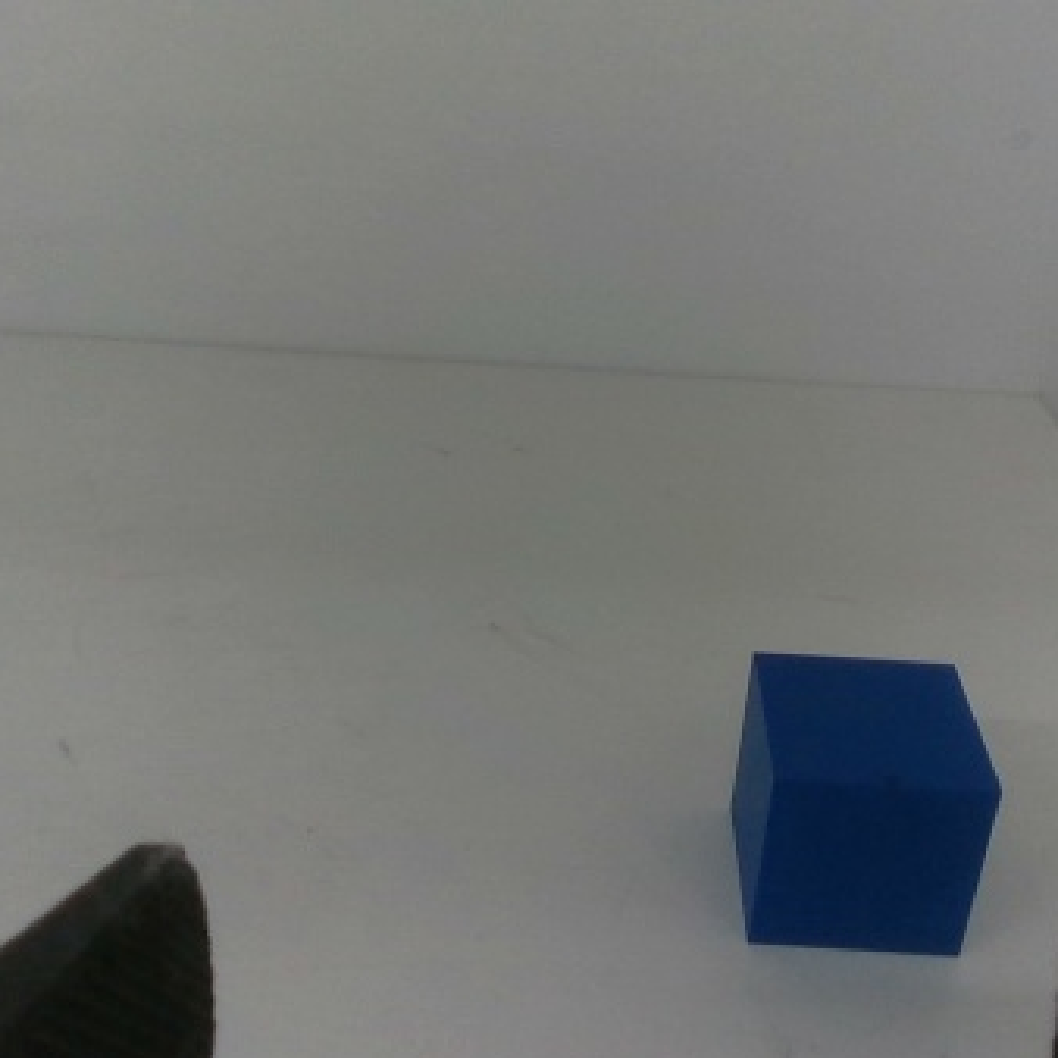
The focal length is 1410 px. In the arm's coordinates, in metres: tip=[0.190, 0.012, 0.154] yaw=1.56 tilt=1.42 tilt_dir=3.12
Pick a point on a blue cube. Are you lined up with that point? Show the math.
Blue cube: pixel (865, 796)
Spot straight below the gripper: below the picture
Gap right in the picture ~ 0.067 m
Gap up in the picture ~ 0.163 m
Picture right, in the arm's axes = (cos(yaw), sin(yaw)) = (cos(1.56), sin(1.56)) = (0.011, 1.000)
Picture up, in the arm's axes = (-sin(yaw), cos(yaw)) = (-1.000, 0.011)
Move = gap right * picture right + gap up * picture up = 0.067 * (0.011, 1.000) + 0.163 * (-1.000, 0.011) = (-0.162, 0.069) m
Goal = tip + move = (0.190, 0.012) + (-0.162, 0.069) = (0.028, 0.081) m
Distance to move = sqrt((-0.162)**2 + 0.069**2) = 0.176 m
Lined up (within 0.02 m)? 0.176 >= 0.02, so no
